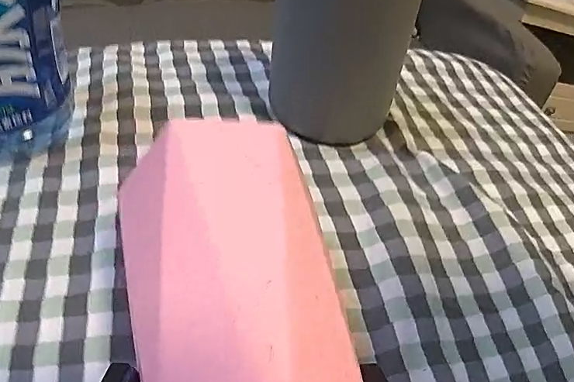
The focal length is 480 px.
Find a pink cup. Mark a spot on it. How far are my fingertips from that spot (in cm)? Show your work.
Where the fingertips would meet: pixel (241, 377), depth ≈ 13.1 cm
Pink cup: pixel (250, 371), depth ≈ 9.3 cm
Ahead = object depth - fingertip depth = 9.3 - 13.1 = -3.8 cm
Right of the fingertips ≈ 0.2 cm
Down from the fingertips ≈ -1.1 cm
Distance = sqrt(ahead^2 + right^2 + down^2) = sqrt((-3.8)^2 + 0.2^2 + (-1.1)^2) = 4.0 cm
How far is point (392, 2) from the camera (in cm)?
17.8
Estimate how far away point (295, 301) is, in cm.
10.3
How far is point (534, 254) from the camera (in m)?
0.195
